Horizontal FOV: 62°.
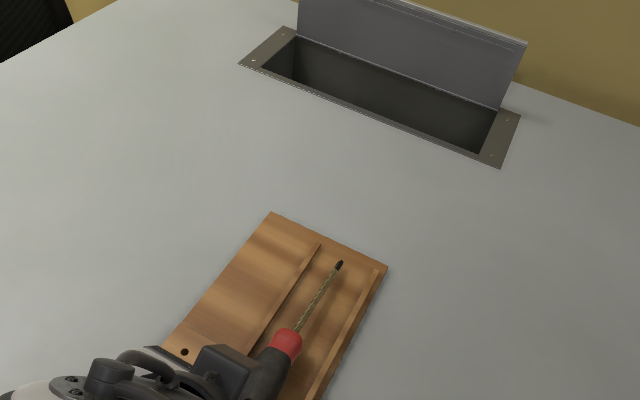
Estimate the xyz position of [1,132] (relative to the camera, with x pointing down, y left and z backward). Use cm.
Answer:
(-7.8, 36.8, -61.9)

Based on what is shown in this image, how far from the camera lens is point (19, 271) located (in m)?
0.499

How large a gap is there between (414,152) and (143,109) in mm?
349

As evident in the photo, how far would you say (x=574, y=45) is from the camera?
806mm

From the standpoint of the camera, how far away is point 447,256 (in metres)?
0.576

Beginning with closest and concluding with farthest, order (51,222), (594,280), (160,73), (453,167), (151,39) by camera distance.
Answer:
(51,222) → (594,280) → (453,167) → (160,73) → (151,39)

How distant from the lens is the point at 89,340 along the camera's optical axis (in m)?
0.461

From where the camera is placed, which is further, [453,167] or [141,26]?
[141,26]

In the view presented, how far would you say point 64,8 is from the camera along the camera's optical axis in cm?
80.4

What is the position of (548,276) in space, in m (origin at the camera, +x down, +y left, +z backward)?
(0.082, -0.245, -0.574)

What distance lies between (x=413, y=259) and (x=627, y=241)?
26.7 cm

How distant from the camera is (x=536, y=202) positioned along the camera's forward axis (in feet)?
2.137

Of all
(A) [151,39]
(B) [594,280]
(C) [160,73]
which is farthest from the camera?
(A) [151,39]

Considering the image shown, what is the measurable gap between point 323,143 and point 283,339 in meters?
0.301

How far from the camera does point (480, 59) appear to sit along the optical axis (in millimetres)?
725

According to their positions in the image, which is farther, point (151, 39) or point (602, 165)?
point (151, 39)

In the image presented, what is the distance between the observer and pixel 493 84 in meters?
0.741

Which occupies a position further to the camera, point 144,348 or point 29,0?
point 29,0

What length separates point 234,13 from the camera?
2.849 feet

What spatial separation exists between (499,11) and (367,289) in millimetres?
537

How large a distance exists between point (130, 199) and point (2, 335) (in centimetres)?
17.9

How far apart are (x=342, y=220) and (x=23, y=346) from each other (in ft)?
1.064

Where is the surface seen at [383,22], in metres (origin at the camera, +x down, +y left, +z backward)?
(-0.250, -0.089, -0.754)
